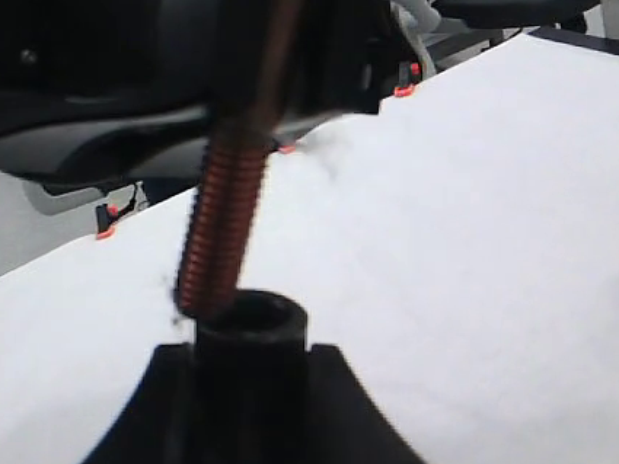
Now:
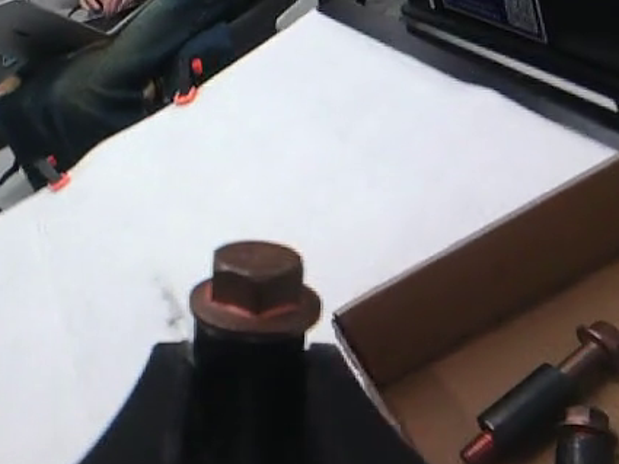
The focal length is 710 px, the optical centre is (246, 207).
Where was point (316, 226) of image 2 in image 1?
[578, 161]
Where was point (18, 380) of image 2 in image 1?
[301, 262]
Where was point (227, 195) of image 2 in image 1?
[475, 148]
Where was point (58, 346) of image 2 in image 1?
[335, 242]
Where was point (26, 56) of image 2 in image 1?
hidden
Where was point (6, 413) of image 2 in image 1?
[298, 281]
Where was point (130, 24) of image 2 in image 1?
hidden
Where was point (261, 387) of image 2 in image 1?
moved
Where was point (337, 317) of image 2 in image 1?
out of view
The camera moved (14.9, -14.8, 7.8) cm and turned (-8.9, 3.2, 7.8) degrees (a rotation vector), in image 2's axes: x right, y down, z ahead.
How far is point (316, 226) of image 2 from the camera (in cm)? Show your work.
Same point in image 1: (578, 161)
Lens distortion: small
With the camera's turn undone = (578, 161) rotated by (8.9, -3.2, -7.8) degrees = (522, 8)
Shift in y = 8 - 226 = -218 px
Pixels from centre = 8 - 207 = -199 px
Depth = (focal length * move down - pixels from centre * move ahead) / shift = (710 * (-14.8) - (-199) * 7.8) / (-218) = (-10508 - (-1552.2)) / (-218) = -8955.8 / (-218) = 41.1 cm
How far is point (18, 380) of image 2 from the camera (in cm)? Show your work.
Same point in image 1: (301, 262)
Lens distortion: small
With the camera's turn undone = (301, 262) rotated by (8.9, -3.2, -7.8) degrees = (261, 147)
Shift in x = 261 - 18 = 243 px
Pixels from centre = 261 - 246 = 15 px
Depth = (focal length * move right - pixels from centre * move ahead) / shift = (710 * 14.9 - 15 * 7.8) / 243 = (10579 - 117) / 243 = 10462 / 243 = 43.1 cm
